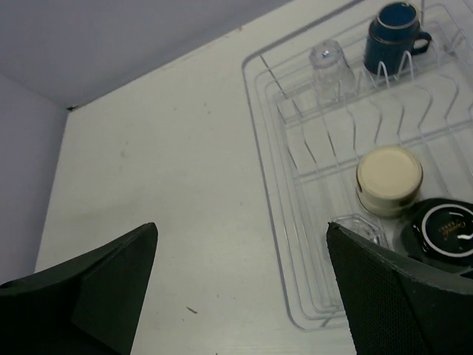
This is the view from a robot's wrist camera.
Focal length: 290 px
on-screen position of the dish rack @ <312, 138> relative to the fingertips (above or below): Above.
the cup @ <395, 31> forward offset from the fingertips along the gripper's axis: 30.8 cm.
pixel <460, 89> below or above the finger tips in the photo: Above.
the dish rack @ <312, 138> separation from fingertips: 37.8 cm.
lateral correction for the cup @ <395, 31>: Right by 19.9 cm.
